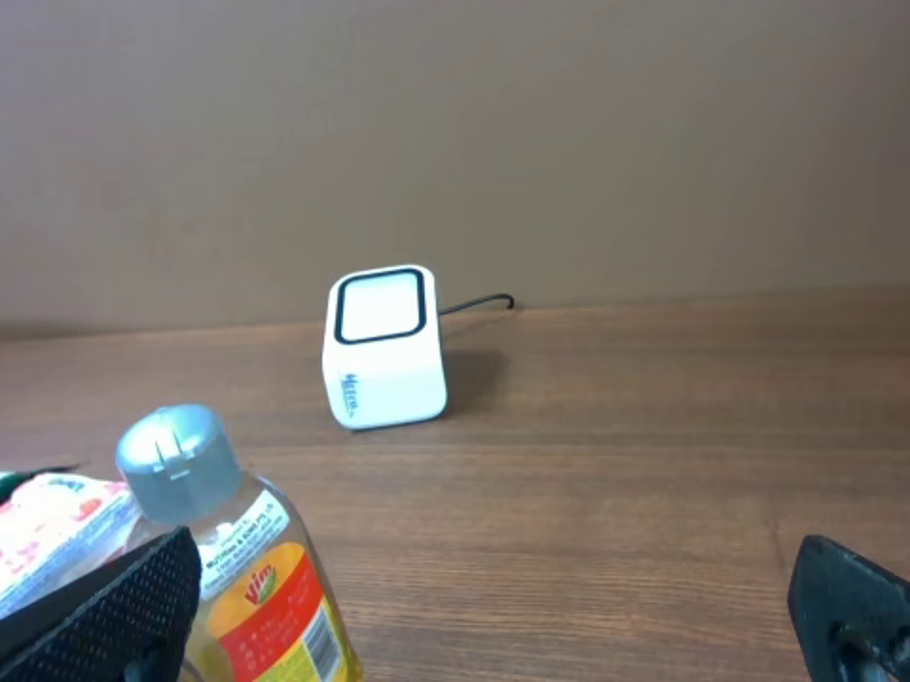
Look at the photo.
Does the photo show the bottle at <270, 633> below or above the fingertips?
below
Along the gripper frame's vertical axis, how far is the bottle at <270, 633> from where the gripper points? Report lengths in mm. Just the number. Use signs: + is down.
101
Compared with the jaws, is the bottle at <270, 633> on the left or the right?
left
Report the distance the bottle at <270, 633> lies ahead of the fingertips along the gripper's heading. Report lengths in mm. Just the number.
71
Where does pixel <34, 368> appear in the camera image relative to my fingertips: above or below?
above
